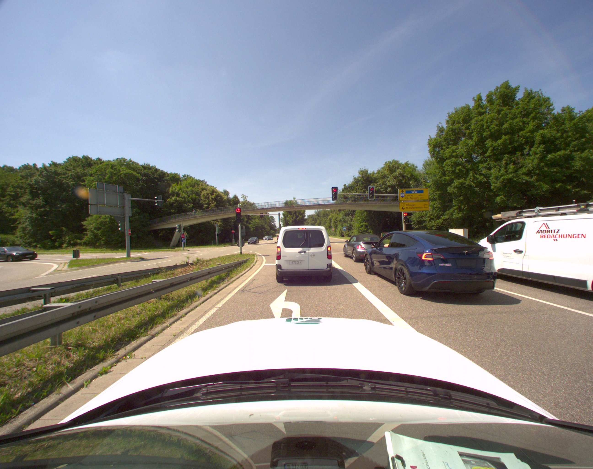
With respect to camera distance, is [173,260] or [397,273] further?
[173,260]

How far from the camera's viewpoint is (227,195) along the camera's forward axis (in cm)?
7603

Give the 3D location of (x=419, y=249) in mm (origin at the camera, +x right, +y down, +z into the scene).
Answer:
(2728, 360, 5114)

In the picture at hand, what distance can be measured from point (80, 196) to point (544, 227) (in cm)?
6669

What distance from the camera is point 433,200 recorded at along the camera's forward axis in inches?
1023

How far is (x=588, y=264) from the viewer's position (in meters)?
4.73

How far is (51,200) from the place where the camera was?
149 feet

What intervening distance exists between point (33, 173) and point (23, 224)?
465 inches

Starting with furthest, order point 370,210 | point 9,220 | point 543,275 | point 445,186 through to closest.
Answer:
1. point 9,220
2. point 370,210
3. point 445,186
4. point 543,275

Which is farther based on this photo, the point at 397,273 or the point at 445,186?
the point at 445,186

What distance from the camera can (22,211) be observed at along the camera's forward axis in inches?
1888

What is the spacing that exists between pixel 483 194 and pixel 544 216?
17.6 metres

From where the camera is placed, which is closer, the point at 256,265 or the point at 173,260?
the point at 256,265

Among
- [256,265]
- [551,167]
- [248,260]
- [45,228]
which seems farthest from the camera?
[45,228]

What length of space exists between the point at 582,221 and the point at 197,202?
61847mm

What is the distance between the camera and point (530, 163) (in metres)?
15.9

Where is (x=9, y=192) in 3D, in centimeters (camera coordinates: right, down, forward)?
(-6924, -959, 5279)

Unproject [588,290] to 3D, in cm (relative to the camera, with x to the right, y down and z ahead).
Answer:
(620, 121, 478)

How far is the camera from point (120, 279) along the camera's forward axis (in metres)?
6.69

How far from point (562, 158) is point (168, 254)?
36.1m

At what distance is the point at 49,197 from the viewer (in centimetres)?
4514

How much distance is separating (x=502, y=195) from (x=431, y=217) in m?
10.9

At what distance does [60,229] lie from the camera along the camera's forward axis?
46090mm
